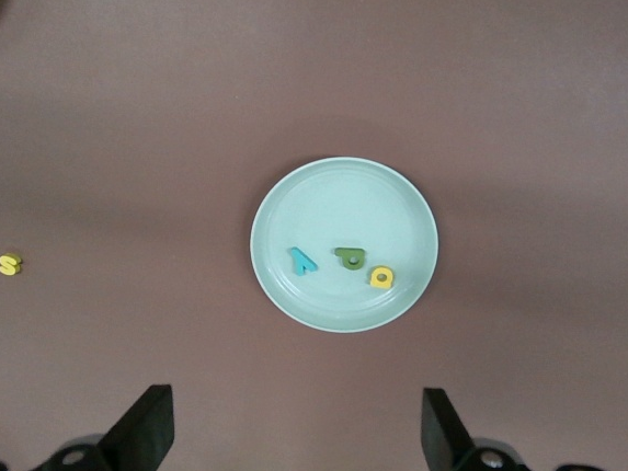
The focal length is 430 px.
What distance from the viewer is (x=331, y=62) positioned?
411 millimetres

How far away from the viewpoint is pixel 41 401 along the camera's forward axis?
22.53 inches

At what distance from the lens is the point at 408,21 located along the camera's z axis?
15.54 inches

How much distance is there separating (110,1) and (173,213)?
0.691 ft

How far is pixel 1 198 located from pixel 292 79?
0.351 m

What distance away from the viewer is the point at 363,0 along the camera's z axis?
392mm

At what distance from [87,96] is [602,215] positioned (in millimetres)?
552

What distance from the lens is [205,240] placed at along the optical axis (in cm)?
48.1

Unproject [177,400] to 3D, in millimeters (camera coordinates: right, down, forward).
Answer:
(-179, 216, 557)

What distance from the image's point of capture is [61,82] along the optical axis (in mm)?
436

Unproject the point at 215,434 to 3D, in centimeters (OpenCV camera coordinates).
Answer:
(-13.3, 26.9, 57.1)

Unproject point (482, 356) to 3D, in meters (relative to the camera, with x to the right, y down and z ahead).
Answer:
(0.205, 0.147, 0.504)

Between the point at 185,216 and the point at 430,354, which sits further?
the point at 430,354

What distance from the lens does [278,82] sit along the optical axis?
0.421 meters

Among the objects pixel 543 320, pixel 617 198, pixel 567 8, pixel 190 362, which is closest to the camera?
pixel 567 8

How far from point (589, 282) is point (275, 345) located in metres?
0.372

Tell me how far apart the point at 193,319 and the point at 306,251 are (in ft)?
0.546

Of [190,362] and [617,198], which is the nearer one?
[617,198]

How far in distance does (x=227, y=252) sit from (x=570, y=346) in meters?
0.421

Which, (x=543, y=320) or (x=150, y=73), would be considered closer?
(x=150, y=73)

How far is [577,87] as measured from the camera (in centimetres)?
40.2

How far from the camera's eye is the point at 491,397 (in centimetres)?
52.2

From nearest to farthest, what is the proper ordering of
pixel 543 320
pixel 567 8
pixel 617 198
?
pixel 567 8
pixel 617 198
pixel 543 320
